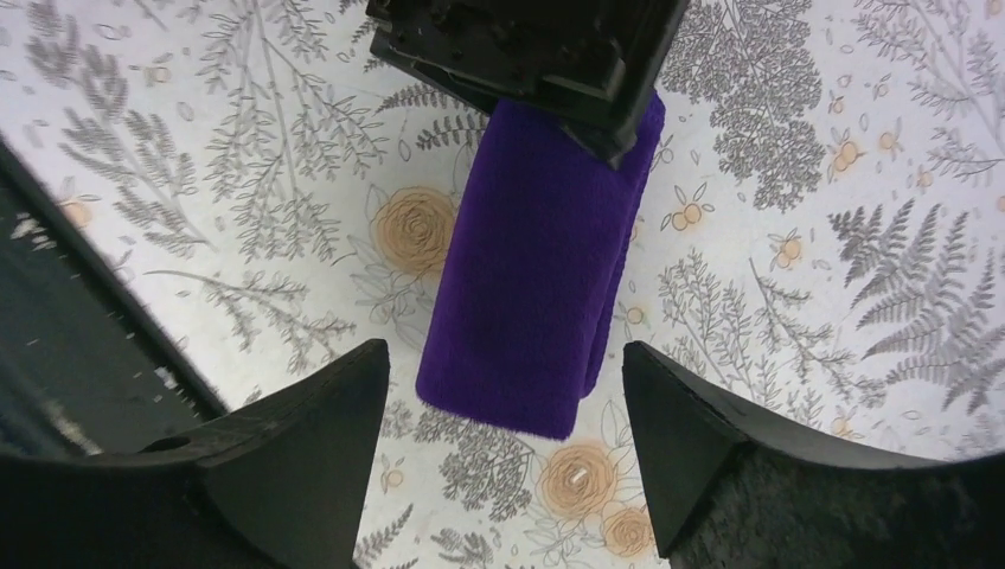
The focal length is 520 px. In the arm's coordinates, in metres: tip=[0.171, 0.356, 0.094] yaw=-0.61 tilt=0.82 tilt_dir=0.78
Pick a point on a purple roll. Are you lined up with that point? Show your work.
Purple roll: at (533, 286)
Going straight down, the gripper lands at: (488, 333)
Offset right in the picture ~ 0.016 m
Offset up in the picture ~ 0.016 m
Picture right, in the arm's axes = (cos(yaw), sin(yaw)) = (cos(-0.61), sin(-0.61)) = (0.820, -0.573)
Picture up, in the arm's axes = (-sin(yaw), cos(yaw)) = (0.573, 0.820)
Move = offset right * picture right + offset up * picture up = 0.016 * (0.820, -0.573) + 0.016 * (0.573, 0.820) = (0.022, 0.004) m
New position = tip + move = (0.171, 0.356) + (0.022, 0.004) = (0.193, 0.360) m
Distance to move = sqrt(0.022**2 + 0.004**2) = 0.022 m
Lined up (within 0.02 m)? 0.022 >= 0.02, so no
